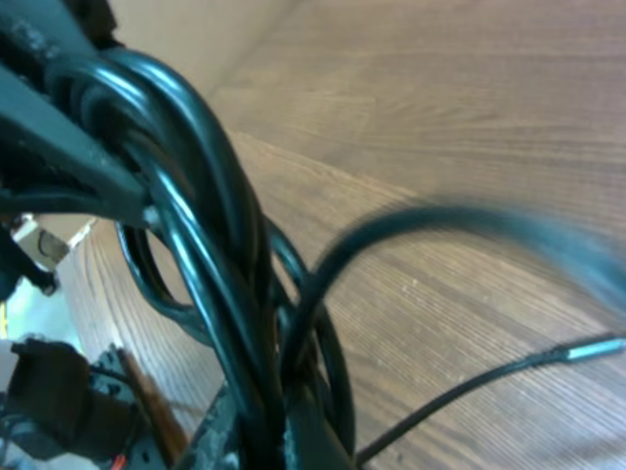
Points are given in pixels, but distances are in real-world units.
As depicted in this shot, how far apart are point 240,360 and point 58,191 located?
7.6 cm

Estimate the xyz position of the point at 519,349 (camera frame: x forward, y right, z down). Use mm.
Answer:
(338, 150, 84)

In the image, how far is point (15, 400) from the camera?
0.345 metres

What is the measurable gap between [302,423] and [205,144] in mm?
50

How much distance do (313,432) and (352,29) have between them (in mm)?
824

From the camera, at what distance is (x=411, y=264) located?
1.413 ft

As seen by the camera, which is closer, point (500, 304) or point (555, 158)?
point (500, 304)

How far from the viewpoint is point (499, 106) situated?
494mm

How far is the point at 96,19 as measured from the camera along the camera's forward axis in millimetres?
147

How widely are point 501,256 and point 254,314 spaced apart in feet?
1.163

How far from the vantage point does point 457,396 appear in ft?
1.112

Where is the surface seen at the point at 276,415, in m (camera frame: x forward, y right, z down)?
(0.076, -0.006, 0.031)

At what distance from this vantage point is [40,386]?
364 mm

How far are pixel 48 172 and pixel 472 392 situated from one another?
319mm

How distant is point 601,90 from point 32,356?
0.577 meters

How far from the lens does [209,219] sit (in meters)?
0.081

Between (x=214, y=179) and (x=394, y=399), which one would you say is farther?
(x=394, y=399)

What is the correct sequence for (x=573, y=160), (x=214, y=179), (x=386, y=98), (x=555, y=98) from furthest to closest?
(x=386, y=98) > (x=555, y=98) > (x=573, y=160) > (x=214, y=179)

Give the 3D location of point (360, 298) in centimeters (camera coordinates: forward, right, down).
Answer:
(43.8, 4.5, 6.2)

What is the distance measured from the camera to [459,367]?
1.152ft

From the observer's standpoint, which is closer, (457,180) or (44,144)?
(44,144)

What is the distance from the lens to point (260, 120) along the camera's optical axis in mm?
770

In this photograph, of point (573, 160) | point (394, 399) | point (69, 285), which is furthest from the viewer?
point (69, 285)
